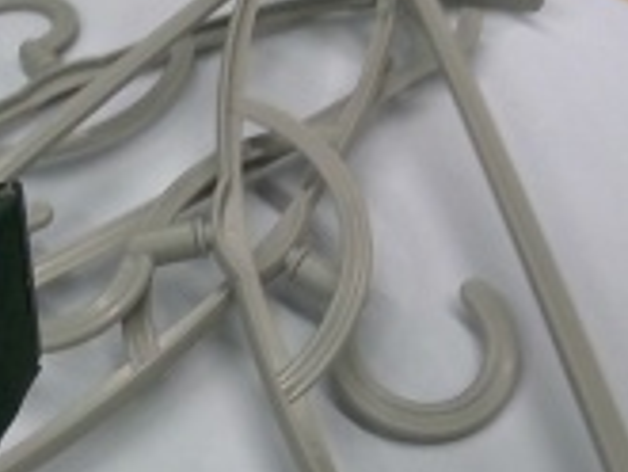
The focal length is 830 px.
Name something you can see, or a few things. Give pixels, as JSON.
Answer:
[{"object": "hangers", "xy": [310, 184]}]

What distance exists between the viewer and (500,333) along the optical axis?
273mm

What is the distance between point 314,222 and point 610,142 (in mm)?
131

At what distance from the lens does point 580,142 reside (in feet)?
1.120

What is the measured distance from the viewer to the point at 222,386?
0.269 meters

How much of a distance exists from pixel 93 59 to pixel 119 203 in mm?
82

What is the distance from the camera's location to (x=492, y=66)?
0.373m

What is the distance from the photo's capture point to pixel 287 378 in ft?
0.847

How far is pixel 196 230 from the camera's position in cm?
28.8

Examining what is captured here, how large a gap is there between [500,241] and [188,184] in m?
0.117

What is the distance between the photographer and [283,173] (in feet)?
1.076

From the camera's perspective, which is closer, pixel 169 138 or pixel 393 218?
pixel 393 218

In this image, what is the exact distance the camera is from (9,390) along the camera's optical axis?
8.9 cm

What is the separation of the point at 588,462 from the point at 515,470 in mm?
22

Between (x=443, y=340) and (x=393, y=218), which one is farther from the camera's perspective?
(x=393, y=218)

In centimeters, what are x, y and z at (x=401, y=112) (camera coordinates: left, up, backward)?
(-3.8, 5.4, -35.3)

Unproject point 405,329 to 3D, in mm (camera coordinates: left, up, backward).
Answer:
(-31, -31, -282)
